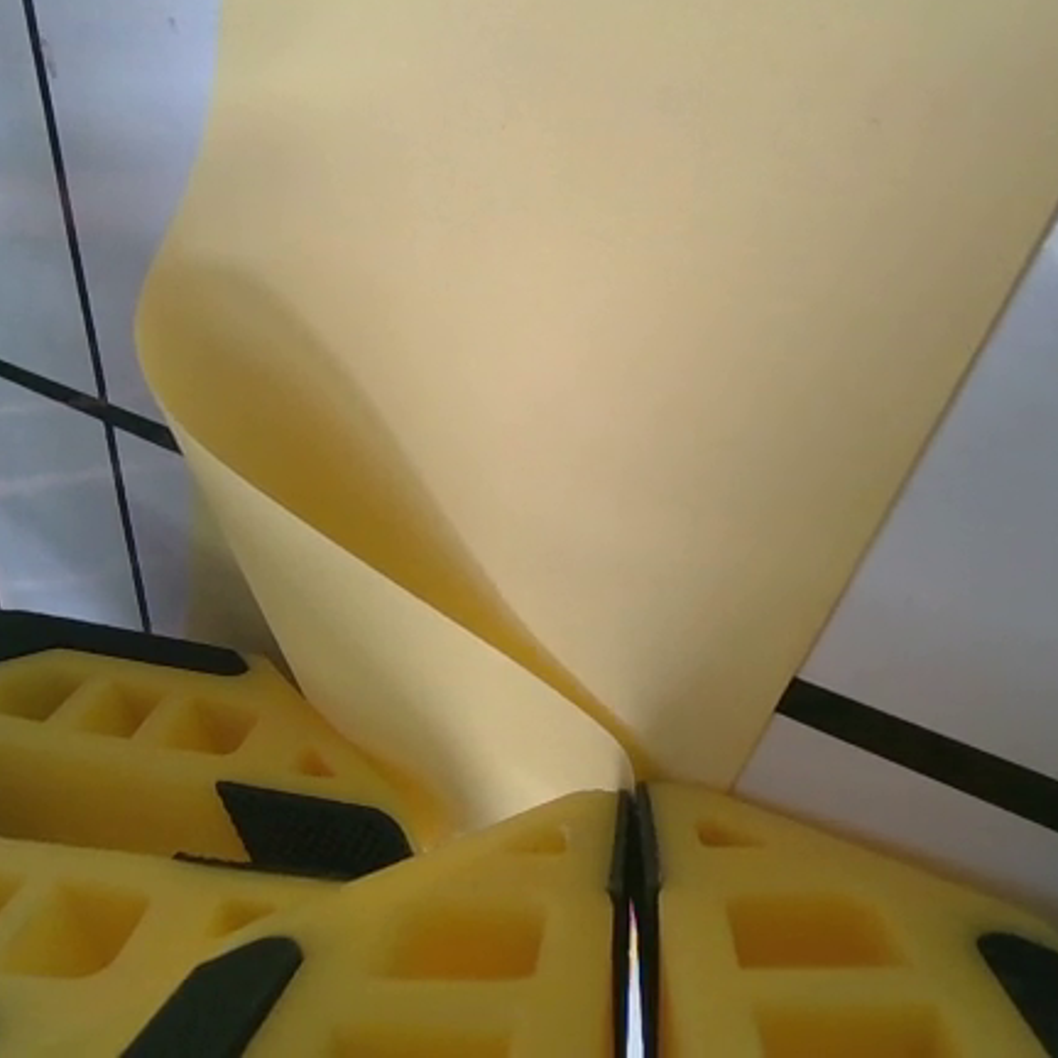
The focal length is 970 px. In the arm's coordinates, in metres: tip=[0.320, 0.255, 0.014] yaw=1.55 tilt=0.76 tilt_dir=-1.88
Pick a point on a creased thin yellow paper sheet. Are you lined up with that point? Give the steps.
Creased thin yellow paper sheet: at (606, 231)
Going straight down, the gripper lands at: (658, 821)
Gap right in the image ≈ -0.002 m
Gap up in the image ≈ 0.057 m
Image right, in the arm's axes = (cos(yaw), sin(yaw)) = (cos(1.55), sin(1.55)) = (0.021, 1.000)
Image up, in the arm's axes = (-sin(yaw), cos(yaw)) = (-1.000, 0.021)
Move = gap right · image right + gap up · image up = -0.002 · (0.021, 1.000) + 0.057 · (-1.000, 0.021) = (-0.057, -0.001) m
Target = tip + move = (0.320, 0.255) + (-0.057, -0.001) = (0.263, 0.254) m
Distance to move = √((-0.057)² + (-0.001)²) = 0.057 m
Lined up (within 0.02 m)? 0.057 ≥ 0.02, so no
